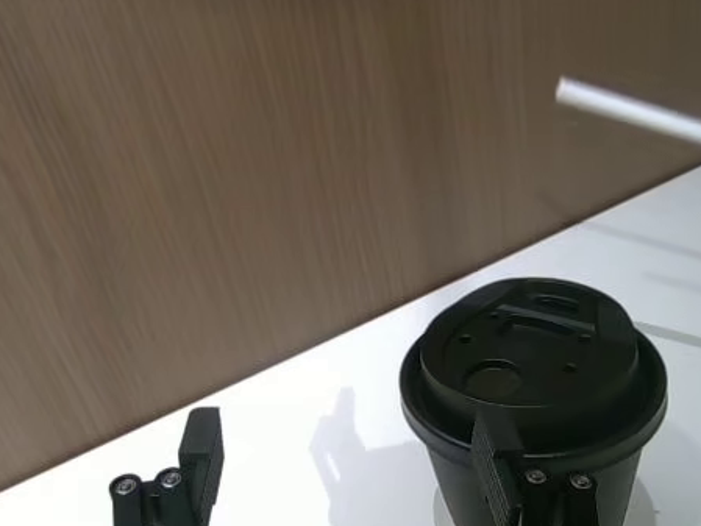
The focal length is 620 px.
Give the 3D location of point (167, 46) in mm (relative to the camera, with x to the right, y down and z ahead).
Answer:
(-94, -111, 317)

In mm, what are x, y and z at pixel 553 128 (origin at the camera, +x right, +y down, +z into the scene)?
(147, -97, 459)

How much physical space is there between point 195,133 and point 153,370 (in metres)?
0.146

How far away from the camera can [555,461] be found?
0.180 metres

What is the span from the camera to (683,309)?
1.240 feet

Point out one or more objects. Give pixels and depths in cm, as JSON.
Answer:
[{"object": "cup", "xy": [531, 392], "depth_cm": 18.5}]

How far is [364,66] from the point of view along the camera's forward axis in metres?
0.372

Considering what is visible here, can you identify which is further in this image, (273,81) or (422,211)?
(422,211)

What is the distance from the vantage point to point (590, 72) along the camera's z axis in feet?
1.497

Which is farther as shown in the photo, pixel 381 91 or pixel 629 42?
pixel 629 42

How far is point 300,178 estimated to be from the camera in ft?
1.236

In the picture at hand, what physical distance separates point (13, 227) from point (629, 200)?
0.450 metres

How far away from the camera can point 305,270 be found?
40.0cm

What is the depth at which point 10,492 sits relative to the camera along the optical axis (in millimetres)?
347

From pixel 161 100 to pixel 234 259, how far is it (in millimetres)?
102

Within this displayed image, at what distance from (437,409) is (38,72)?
245 millimetres

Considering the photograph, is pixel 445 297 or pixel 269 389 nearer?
pixel 269 389

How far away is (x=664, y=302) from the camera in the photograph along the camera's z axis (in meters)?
0.387
